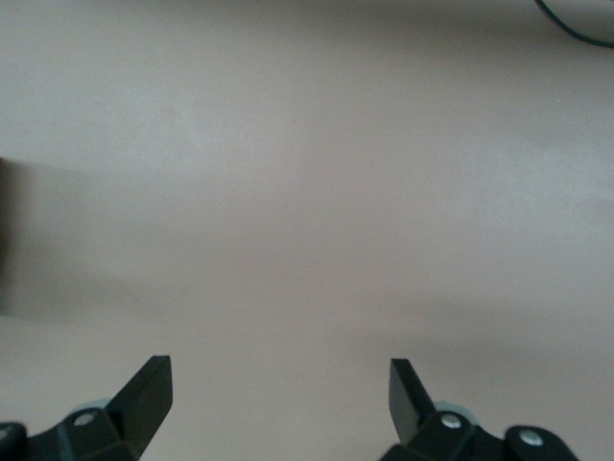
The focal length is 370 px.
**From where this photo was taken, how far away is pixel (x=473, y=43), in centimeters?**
I'd estimate 54.6cm.

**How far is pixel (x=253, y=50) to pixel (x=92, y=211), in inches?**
14.1in

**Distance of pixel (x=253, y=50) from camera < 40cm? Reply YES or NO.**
NO.

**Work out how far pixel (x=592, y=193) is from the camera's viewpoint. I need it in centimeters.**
The depth is 56.0cm.

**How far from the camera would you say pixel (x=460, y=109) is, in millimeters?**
The camera is 556mm from pixel (x=460, y=109).

